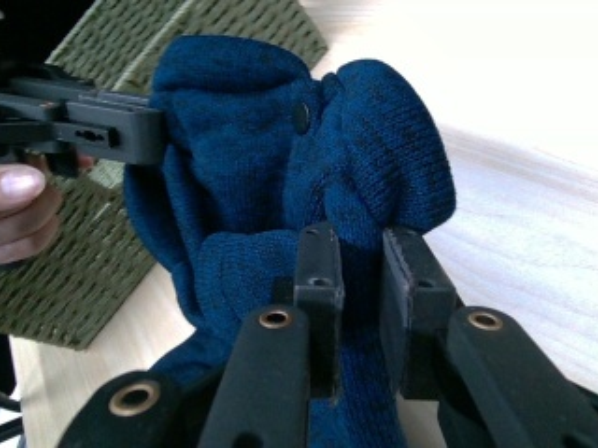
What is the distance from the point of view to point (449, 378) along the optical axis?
69 mm

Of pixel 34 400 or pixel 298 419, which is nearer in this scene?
pixel 298 419

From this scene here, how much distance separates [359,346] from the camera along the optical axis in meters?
0.107

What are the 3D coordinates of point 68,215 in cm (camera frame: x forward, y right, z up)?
(33.2, -18.4, 0.7)

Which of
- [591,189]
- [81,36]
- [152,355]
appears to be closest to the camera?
[591,189]

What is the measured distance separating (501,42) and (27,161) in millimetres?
297

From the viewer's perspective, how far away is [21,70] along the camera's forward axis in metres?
0.216

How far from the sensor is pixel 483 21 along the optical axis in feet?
0.967

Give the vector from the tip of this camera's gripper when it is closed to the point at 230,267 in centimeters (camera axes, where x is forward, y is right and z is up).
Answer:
(3.1, -3.7, -0.9)

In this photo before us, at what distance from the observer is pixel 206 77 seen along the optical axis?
6.73 inches

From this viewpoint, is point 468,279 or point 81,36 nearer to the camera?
point 468,279

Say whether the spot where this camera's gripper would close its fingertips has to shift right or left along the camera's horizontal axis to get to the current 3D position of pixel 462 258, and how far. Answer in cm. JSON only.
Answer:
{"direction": "right", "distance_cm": 7.9}

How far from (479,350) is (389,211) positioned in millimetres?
55

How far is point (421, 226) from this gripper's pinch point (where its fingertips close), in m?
0.024

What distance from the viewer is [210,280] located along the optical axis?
15.4 cm

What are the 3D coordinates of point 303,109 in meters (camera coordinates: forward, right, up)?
(0.149, 0.002, 0.042)

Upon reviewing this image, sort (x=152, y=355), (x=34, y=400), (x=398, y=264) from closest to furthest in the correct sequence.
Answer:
(x=398, y=264), (x=152, y=355), (x=34, y=400)

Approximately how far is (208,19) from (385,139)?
27.8 centimetres

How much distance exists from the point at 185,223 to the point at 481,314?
0.128 meters

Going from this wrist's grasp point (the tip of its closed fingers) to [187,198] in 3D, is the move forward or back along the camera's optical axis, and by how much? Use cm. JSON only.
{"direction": "forward", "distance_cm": 5.8}

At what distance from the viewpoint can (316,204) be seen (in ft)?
0.402

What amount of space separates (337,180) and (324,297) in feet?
0.156

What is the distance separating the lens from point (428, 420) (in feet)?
0.651

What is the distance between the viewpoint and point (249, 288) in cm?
12.8

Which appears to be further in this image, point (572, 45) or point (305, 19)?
point (305, 19)

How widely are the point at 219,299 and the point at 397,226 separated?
69 millimetres

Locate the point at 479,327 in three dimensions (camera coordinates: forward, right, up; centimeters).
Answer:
(6.6, 3.0, -1.7)
